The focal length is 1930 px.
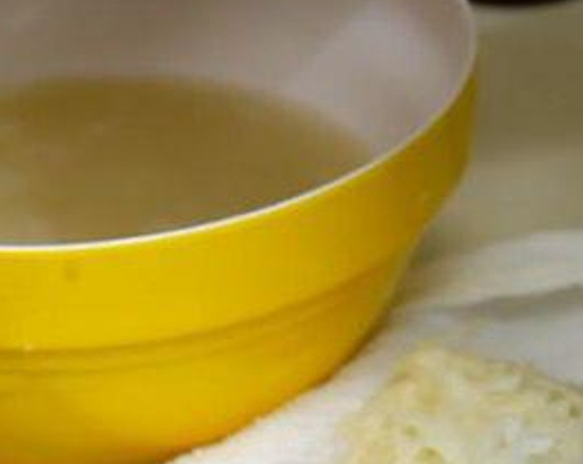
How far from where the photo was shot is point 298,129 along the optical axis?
0.69 metres

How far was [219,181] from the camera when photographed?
0.65 meters

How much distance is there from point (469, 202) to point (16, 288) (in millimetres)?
250

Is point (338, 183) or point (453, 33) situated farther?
point (453, 33)

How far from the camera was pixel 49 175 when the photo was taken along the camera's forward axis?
0.66m

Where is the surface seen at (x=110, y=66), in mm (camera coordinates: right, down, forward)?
(-69, -63, 743)

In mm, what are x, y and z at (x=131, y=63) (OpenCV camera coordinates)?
(-61, -64, 740)

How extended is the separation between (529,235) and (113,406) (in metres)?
0.19

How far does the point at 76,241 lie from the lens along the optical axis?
0.62 meters

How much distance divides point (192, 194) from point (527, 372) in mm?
143

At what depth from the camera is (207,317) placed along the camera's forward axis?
538 millimetres

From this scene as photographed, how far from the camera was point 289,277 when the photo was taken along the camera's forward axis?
545mm

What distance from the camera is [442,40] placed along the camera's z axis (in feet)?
2.18

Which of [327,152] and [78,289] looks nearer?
[78,289]

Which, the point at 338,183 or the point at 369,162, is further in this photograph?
the point at 369,162

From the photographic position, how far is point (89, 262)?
0.52 metres

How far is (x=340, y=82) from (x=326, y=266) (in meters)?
0.18

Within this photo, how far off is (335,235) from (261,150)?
0.43 feet

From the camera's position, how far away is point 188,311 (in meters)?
0.54

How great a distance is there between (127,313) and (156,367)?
0.09 ft

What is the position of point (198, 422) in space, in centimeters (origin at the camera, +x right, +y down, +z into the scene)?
(-3, 6, 57)
